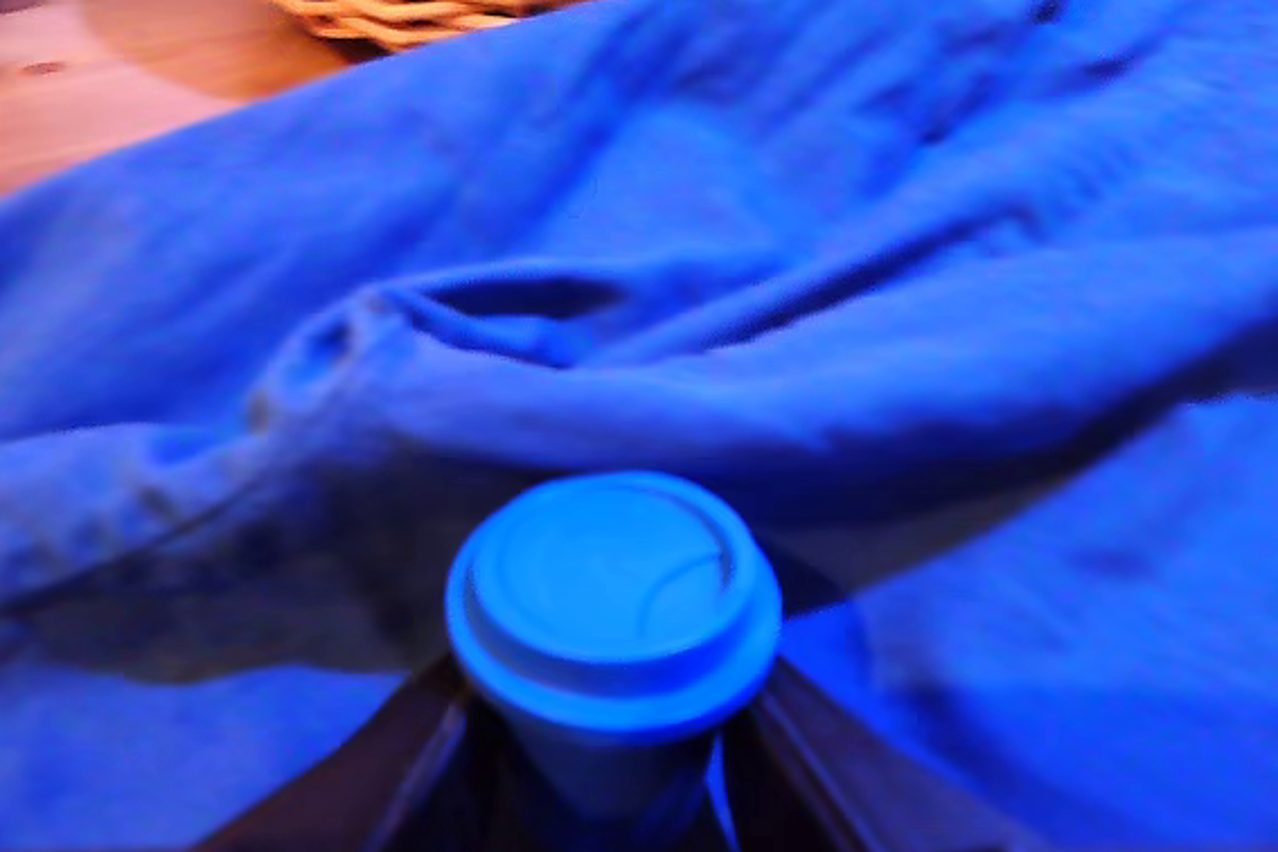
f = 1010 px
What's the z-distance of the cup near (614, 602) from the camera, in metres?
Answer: It's roughly 0.10 metres from the lens.
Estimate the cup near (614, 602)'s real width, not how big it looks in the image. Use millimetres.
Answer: I'd put it at 30 millimetres.
